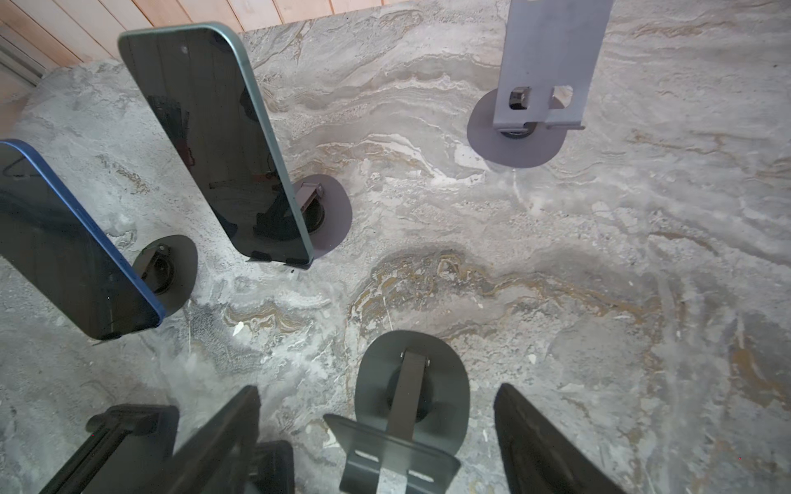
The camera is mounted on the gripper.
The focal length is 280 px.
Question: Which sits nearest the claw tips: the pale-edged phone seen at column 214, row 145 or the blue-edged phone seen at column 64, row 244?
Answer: The pale-edged phone.

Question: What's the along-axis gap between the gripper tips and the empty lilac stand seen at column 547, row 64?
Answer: About 15.5 centimeters.

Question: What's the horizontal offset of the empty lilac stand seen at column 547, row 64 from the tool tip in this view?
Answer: 11.2 centimeters to the right.

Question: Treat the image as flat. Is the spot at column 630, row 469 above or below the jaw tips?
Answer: Below.

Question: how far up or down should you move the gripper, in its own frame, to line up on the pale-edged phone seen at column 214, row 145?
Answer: 6.3 centimeters up.

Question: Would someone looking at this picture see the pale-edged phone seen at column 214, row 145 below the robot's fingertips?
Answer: No.

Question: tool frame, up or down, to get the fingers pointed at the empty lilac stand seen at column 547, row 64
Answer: Up.

